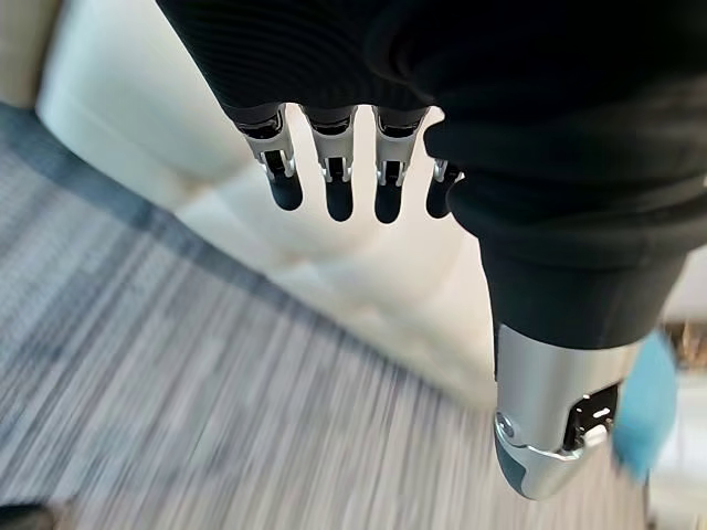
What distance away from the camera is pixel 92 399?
1.714 ft

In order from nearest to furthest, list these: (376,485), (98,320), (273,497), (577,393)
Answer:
(577,393) → (98,320) → (273,497) → (376,485)

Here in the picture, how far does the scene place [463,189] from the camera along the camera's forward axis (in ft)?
0.196

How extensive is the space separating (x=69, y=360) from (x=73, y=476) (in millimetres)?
166

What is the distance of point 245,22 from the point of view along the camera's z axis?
0.211 ft

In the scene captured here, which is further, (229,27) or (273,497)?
(273,497)

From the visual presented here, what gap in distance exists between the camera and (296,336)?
80.9 cm

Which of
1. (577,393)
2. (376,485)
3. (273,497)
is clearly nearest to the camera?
(577,393)

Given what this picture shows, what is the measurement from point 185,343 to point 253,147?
0.576 meters

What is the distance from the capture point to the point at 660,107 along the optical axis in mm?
40

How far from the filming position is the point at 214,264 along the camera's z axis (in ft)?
2.252

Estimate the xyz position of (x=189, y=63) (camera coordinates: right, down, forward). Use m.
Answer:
(-0.152, -0.197, 0.311)

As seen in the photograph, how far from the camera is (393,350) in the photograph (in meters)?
0.876

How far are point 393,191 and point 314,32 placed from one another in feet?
0.395

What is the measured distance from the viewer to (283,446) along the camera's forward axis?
0.756 meters

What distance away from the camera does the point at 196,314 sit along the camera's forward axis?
0.648 meters

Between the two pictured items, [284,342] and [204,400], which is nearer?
[204,400]

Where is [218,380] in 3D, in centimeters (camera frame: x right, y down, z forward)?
(-27.3, 18.6, 66.6)

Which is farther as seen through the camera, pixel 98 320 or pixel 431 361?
pixel 431 361

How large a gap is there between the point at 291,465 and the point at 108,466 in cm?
35.3

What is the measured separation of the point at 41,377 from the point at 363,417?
68.5 centimetres

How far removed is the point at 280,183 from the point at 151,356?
545mm

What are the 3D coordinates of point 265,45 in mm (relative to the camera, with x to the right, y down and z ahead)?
(-19, -47, 69)
